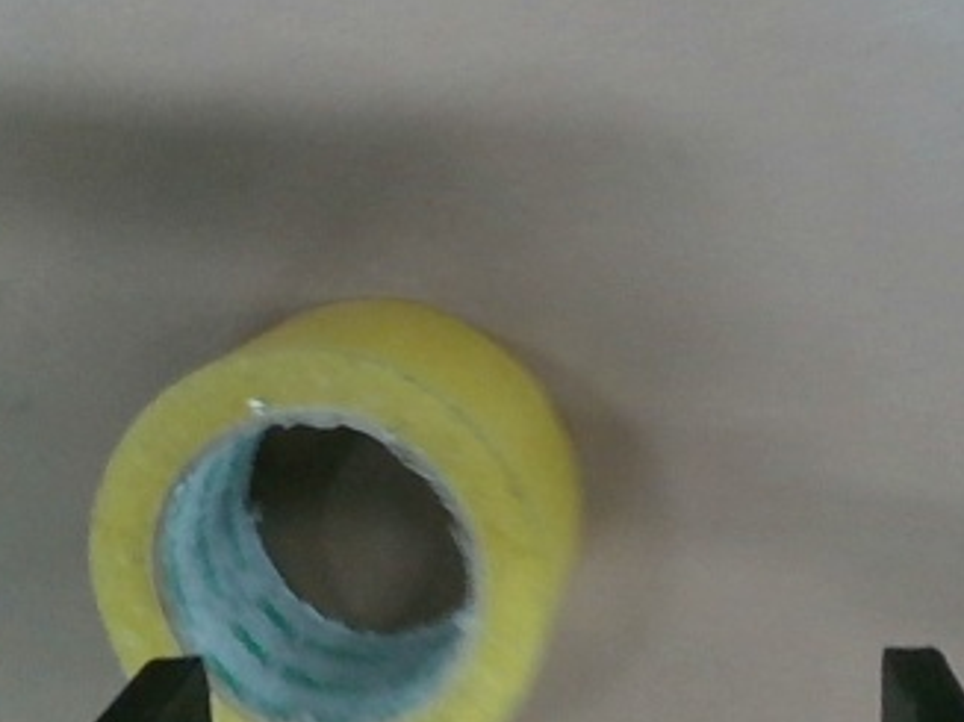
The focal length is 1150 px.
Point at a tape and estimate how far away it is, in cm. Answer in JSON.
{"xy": [331, 708], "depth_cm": 24.7}
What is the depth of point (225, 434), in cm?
23.0
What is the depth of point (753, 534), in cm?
28.2
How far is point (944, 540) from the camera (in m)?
0.277
